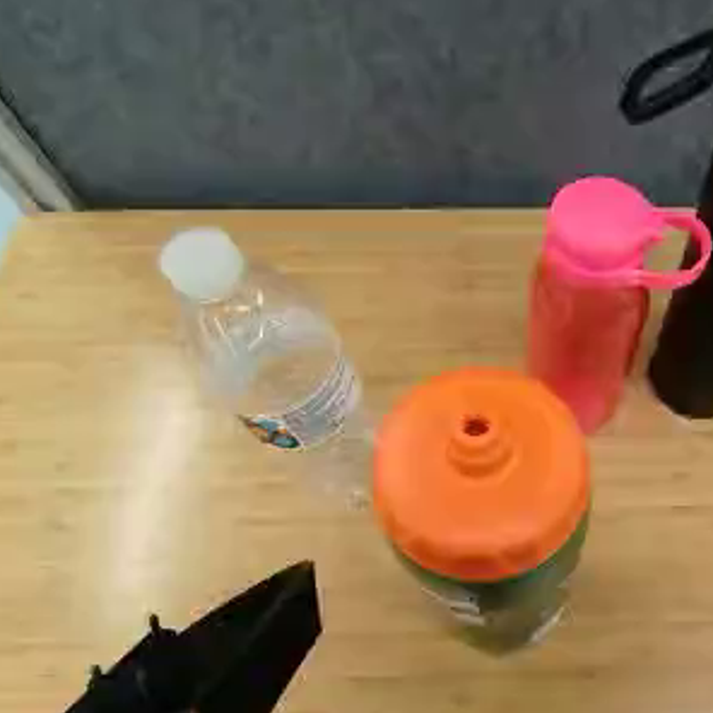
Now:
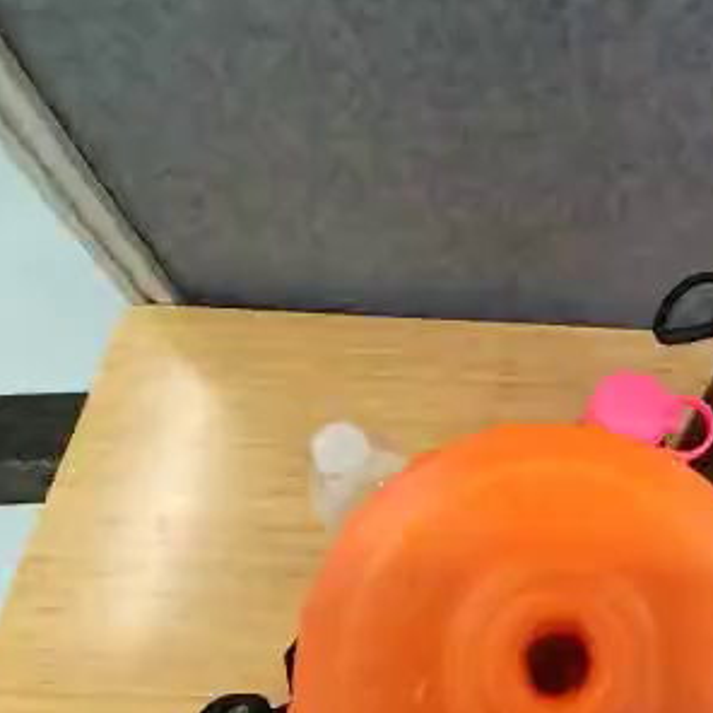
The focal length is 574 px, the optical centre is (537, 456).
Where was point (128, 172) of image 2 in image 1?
out of view
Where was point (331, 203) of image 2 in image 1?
[234, 53]
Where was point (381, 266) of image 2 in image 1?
[308, 142]
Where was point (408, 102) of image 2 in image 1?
out of view
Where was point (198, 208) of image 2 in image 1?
[79, 74]
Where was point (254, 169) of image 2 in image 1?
[134, 10]
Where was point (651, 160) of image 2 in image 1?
out of view
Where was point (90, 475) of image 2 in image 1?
out of view
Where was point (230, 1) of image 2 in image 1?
out of view
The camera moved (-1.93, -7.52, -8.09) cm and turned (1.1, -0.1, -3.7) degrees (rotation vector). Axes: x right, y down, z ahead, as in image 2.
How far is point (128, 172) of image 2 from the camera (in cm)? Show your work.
Same point in image 1: out of view, so can't triangulate
Estimated depth ≈ 46.2 cm
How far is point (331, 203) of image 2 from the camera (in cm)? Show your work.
Same point in image 1: (234, 53)
Lens distortion: small
Corrected for the turn = (234, 53) rotated by (-1.1, 0.1, 3.7) degrees = (265, 51)
Shift in y = 51 - 203 = -152 px
Pixels from centre = 51 - 456 = -405 px
Depth = (focal length · move down - pixels from centre · move ahead) / shift = (574 · (-7.52) - (-405) · (-8.09)) / (-152) = (-4316.48 - 3276.45) / (-152) = -7592.93 / (-152) = 50.0 cm
